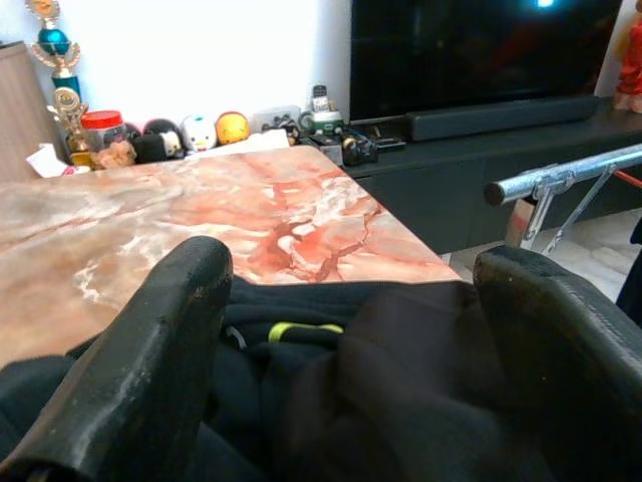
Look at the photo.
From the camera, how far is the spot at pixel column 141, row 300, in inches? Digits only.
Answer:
2.7
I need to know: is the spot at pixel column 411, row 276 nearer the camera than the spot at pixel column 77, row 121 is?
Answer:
yes
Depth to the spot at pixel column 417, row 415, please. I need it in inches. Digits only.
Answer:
4.4
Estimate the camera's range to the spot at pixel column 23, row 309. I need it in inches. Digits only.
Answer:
13.2
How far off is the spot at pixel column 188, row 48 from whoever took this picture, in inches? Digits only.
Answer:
43.0
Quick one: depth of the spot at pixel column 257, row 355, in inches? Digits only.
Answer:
7.8
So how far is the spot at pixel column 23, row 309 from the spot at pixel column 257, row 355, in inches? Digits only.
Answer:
10.0
